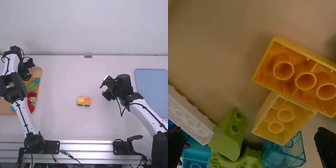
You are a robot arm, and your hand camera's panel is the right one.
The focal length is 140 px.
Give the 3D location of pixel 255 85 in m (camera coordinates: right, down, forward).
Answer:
(0.003, 0.001, 0.124)

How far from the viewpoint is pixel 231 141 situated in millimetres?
123

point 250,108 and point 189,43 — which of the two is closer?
point 189,43

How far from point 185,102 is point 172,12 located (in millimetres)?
83

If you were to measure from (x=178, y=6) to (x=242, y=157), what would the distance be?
154mm

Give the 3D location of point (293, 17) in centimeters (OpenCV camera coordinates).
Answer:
(2.8, -4.4, 9.1)

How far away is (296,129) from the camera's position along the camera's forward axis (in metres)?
0.112

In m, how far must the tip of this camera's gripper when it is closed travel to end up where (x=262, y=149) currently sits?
0.072

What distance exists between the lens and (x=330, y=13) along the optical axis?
8.7 centimetres

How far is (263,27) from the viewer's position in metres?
0.097

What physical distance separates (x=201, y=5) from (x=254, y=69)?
0.061m

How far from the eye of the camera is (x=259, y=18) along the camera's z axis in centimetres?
9.5

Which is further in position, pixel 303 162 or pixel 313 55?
pixel 303 162

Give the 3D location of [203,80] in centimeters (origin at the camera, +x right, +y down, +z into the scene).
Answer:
(-4.7, -0.3, 13.1)

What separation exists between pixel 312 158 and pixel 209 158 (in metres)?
0.126

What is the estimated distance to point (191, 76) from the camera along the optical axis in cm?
13.1

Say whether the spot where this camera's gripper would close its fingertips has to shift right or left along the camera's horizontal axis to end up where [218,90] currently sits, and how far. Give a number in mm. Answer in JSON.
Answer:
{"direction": "left", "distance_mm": 30}

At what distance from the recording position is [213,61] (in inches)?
4.64

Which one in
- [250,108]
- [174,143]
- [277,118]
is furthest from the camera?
[250,108]

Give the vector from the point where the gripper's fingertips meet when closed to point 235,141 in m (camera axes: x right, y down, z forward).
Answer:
(-0.013, 0.017, 0.029)

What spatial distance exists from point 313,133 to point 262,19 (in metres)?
0.123

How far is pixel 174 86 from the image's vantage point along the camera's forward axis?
14.1cm

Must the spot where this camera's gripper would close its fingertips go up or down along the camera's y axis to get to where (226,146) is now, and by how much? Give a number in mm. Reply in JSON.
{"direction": "down", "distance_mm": 23}

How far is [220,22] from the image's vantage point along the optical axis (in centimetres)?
10.0

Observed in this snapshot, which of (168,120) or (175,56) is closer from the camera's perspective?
(175,56)

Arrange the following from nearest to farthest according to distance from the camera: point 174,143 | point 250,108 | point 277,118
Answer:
point 174,143, point 277,118, point 250,108

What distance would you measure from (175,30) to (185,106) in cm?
7.3
